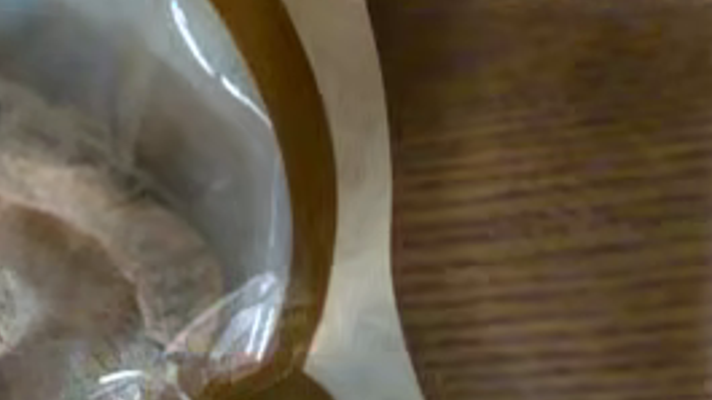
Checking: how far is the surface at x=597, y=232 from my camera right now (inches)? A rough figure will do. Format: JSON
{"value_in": 4}
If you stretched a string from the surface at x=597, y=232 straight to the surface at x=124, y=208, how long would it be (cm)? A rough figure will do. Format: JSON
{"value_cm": 6}
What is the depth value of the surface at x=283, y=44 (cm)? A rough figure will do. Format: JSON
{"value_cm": 9}
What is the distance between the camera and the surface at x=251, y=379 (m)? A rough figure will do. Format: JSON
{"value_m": 0.09}
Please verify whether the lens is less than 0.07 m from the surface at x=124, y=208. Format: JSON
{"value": false}
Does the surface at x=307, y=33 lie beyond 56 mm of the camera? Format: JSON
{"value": true}
